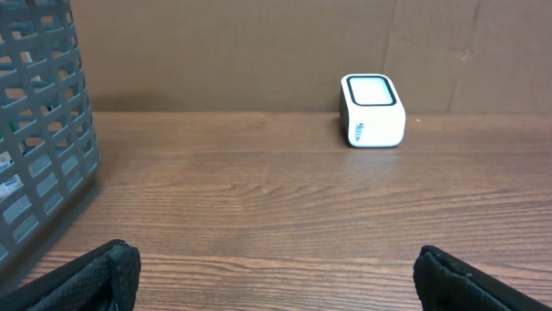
distance from camera to the spot at (273, 57)? Give it in m. Format: JSON
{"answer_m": 0.58}

how far behind the spot at (30, 52), depth-wise, is the spot at (193, 192)? Give it in m. Format: JSON
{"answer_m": 0.14}

What's the range from the camera to the spot at (445, 91)? Give it in m. Format: JSON
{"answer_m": 0.59}

